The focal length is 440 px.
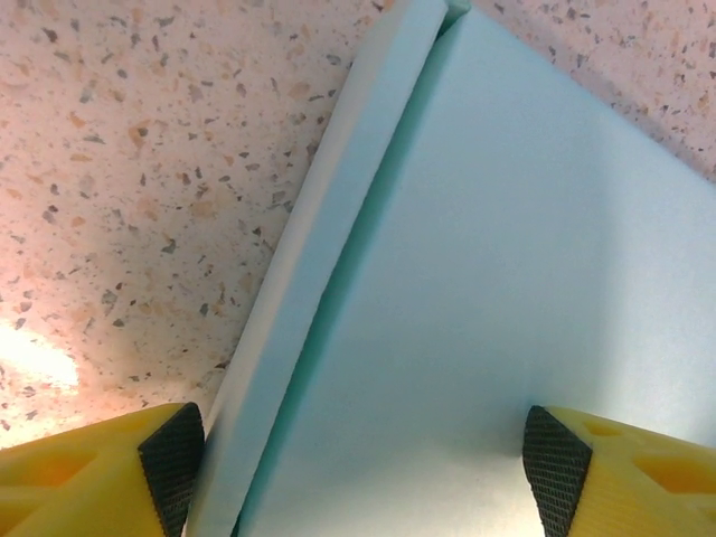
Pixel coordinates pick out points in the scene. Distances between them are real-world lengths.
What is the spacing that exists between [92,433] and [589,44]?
0.510 feet

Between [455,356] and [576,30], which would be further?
[576,30]

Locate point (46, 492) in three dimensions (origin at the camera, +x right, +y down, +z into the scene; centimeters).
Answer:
(-4.2, 3.0, 5.8)

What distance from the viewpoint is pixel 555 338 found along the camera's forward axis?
0.10 m

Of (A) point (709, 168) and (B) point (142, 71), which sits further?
(A) point (709, 168)

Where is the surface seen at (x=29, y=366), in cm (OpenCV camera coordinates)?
(-7.3, 2.2, 9.6)

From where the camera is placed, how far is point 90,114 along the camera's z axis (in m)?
0.09

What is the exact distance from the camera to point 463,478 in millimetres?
97

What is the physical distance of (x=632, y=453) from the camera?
0.223 feet

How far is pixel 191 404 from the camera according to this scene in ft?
0.29

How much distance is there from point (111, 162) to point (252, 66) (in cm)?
3.7

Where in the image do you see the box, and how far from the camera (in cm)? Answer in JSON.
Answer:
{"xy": [492, 256], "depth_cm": 8.9}

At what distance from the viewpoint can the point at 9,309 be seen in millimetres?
92

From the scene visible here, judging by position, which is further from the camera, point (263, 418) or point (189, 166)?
point (189, 166)

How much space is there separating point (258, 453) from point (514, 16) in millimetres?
124

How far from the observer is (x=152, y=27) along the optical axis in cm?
9.0

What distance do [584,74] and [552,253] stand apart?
0.225 ft

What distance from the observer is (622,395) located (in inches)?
4.23
